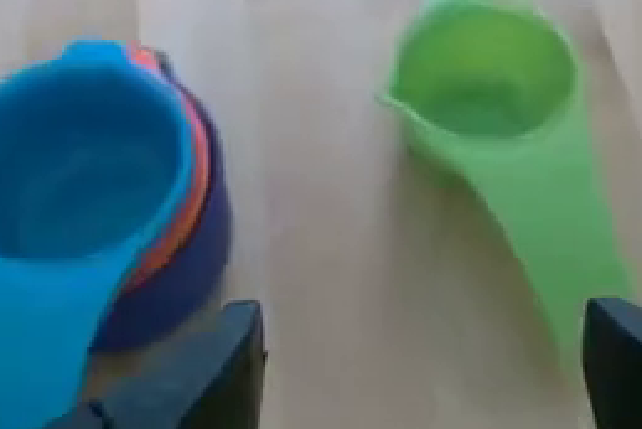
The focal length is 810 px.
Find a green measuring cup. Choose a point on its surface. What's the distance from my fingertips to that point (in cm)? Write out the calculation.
Where the fingertips would meet: pixel (422, 329), depth ≈ 10.9 cm
Green measuring cup: pixel (484, 100), depth ≈ 30.3 cm
Forward = object depth - fingertip depth = 30.3 - 10.9 = 19.4 cm
Right of the fingertips ≈ 4.2 cm
Down from the fingertips ≈ -5.3 cm
Total distance = √(forward² + right² + down²) = √(19.4² + 4.2² + (-5.3)²) = 20.5 cm
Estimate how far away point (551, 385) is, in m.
0.25
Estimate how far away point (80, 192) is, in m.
0.24
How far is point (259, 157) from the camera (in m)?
0.30
